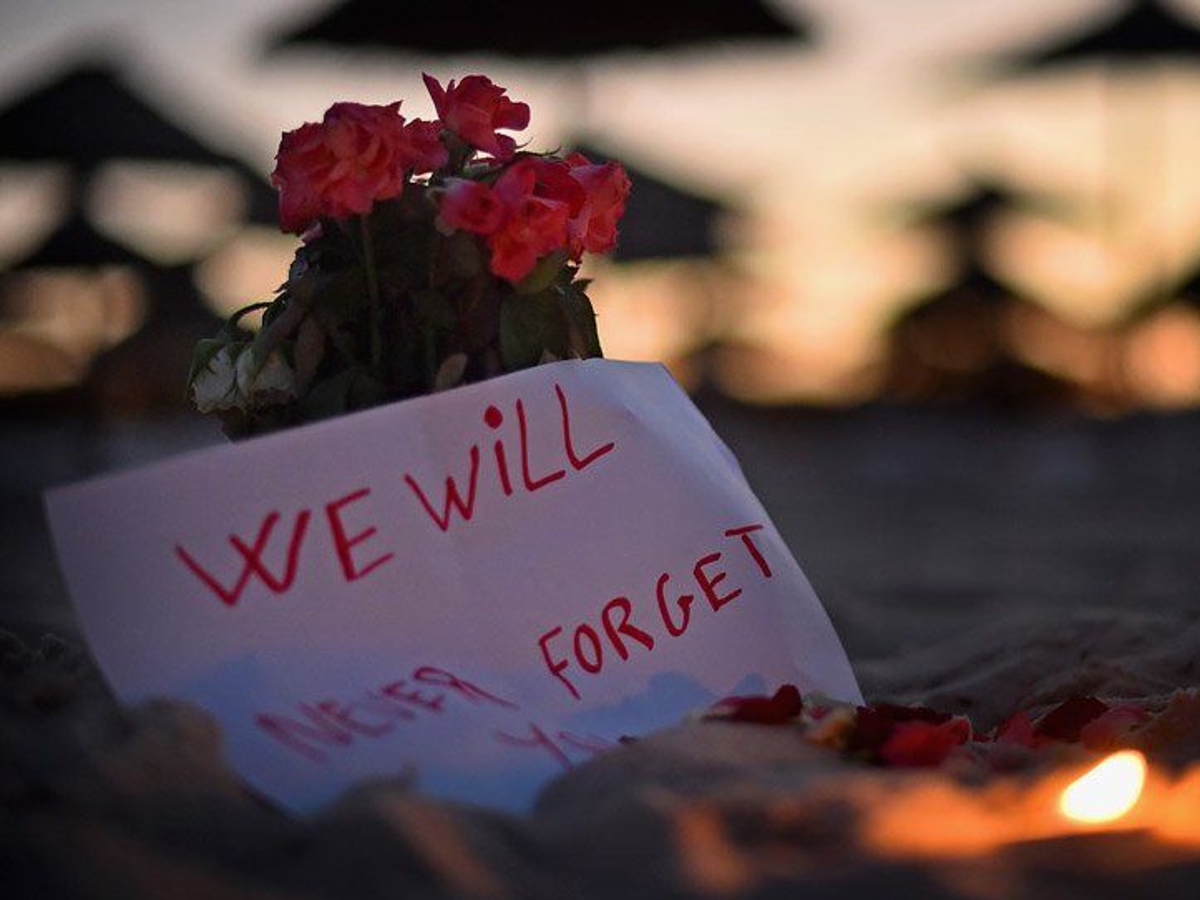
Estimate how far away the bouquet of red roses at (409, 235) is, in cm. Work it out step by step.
Opposite edges: (202, 342), (614, 245)
Actual size ≈ 19.7 cm
Size in the image = √((614 − 202)² + (342 − 245)²) = 423 px
Focal length ≈ 2280 px
Depth = focal length × actual size / size in the image = 2280 × 19.7 / 423 = 106.2 cm
